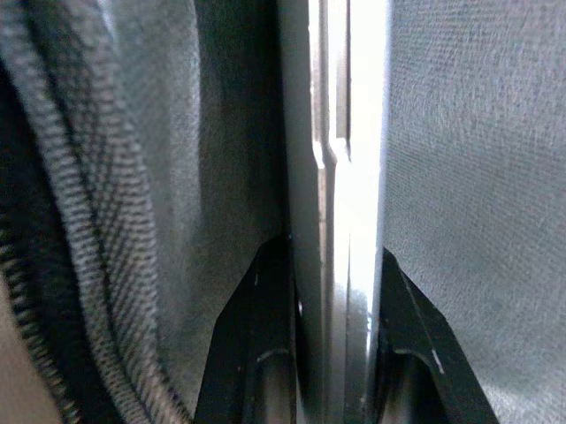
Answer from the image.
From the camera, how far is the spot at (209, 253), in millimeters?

84mm

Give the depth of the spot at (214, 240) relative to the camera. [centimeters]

8.5cm

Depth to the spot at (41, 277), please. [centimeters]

6.1cm

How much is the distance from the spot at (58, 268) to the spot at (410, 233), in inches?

3.2in

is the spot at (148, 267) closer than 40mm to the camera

no

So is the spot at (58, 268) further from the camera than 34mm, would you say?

yes

